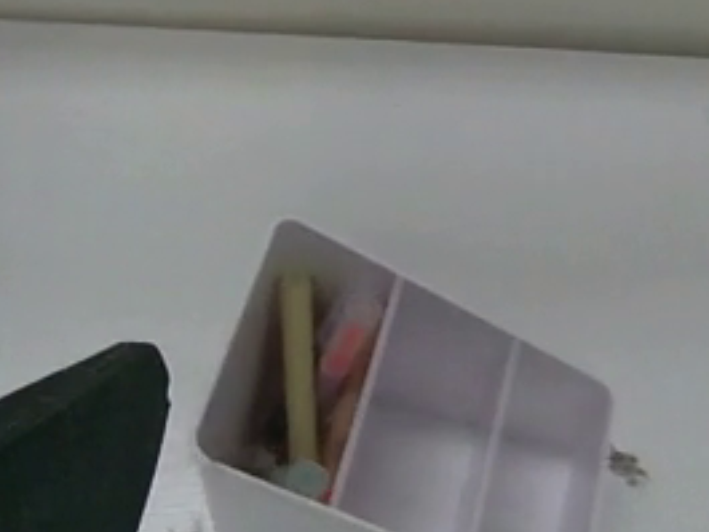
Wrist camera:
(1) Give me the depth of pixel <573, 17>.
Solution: 59.1 centimetres
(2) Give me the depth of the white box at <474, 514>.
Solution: 44.9 centimetres
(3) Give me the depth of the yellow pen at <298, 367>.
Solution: 40.6 centimetres
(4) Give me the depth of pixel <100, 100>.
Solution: 56.6 centimetres
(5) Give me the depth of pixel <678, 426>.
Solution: 49.0 centimetres
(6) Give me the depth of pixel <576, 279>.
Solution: 52.8 centimetres
